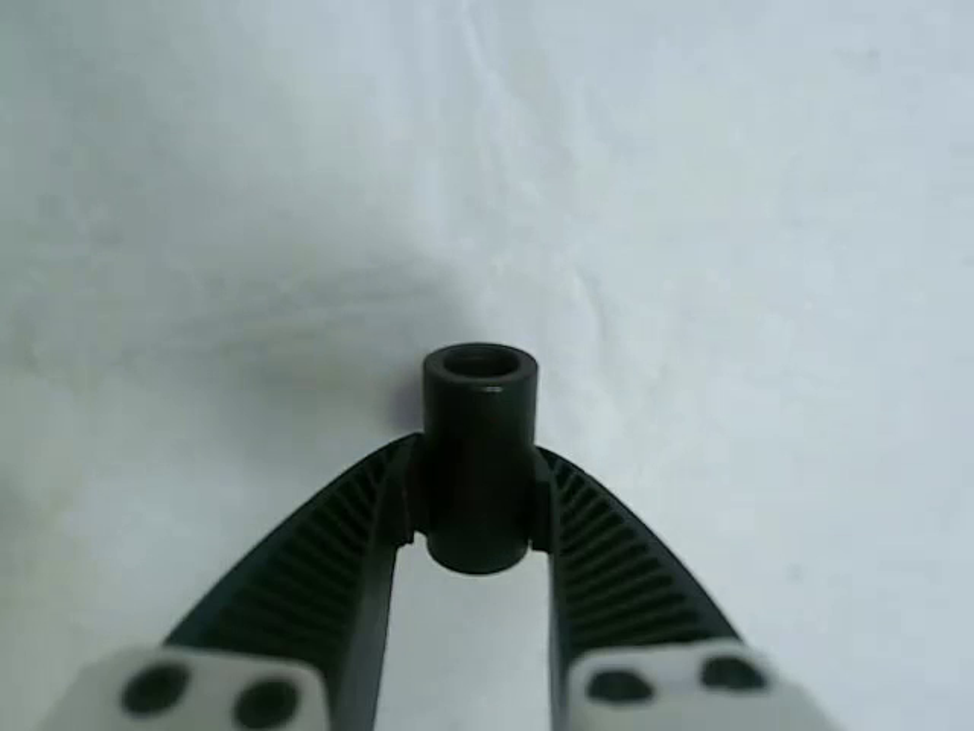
distance camera to the black sleeve seen at (480, 442) (cm): 11.5
the black sleeve seen at (480, 442) width across (cm): 2.1
real length of the black sleeve seen at (480, 442) (cm): 4.2
